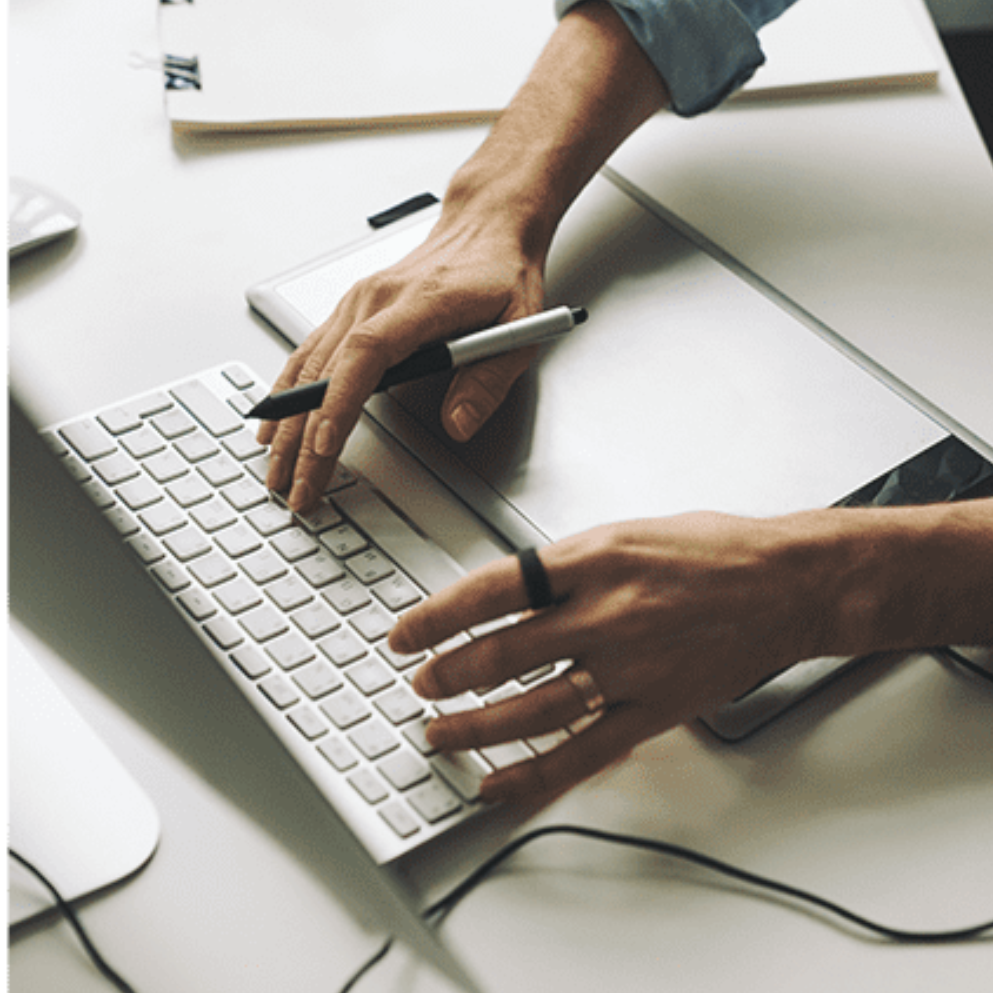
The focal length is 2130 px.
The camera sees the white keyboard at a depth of 87.6 cm.
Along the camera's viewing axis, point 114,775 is 79.5 cm out.
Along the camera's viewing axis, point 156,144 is 111.5 cm out.
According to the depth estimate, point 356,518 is 91.4 cm from the camera.
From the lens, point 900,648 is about 87.7 cm away.
